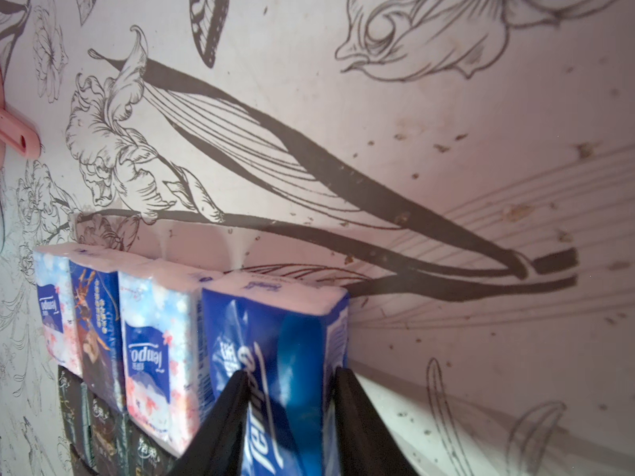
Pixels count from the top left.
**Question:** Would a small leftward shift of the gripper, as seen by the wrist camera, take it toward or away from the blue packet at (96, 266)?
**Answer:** toward

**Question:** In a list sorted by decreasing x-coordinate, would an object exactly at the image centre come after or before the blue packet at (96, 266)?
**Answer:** before

